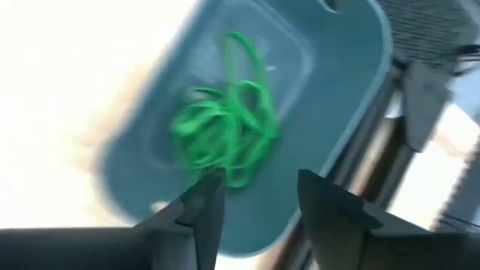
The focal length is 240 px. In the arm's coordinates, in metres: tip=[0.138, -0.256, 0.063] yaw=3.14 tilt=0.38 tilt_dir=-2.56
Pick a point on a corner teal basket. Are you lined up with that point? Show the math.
Corner teal basket: at (325, 48)
Going straight down, the gripper lands at: (229, 151)
Gap right in the image ≈ 0.067 m
Gap up in the image ≈ 0.069 m
Image right, in the arm's axes = (cos(yaw), sin(yaw)) = (cos(3.14), sin(3.14)) = (-1.000, 0.002)
Image up, in the arm's axes = (-sin(yaw), cos(yaw)) = (-0.002, -1.000)
Move = gap right × image right + gap up × image up = 0.067 × (-1.000, 0.002) + 0.069 × (-0.002, -1.000) = (-0.067, -0.069) m
New position = tip + move = (0.138, -0.256) + (-0.067, -0.069) = (0.071, -0.325) m
Length of the move = √((-0.067)² + (-0.069)²) = 0.096 m
Lined up (within 0.02 m)? 0.096 ≥ 0.02, so no
